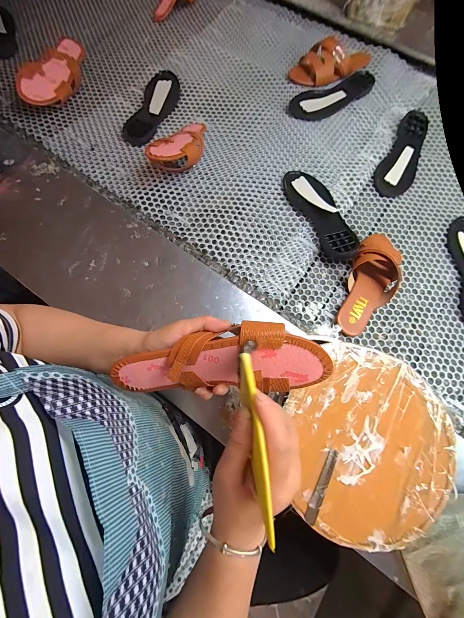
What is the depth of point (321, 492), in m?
0.322
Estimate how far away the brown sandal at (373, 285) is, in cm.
49.2
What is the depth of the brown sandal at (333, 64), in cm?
67.3
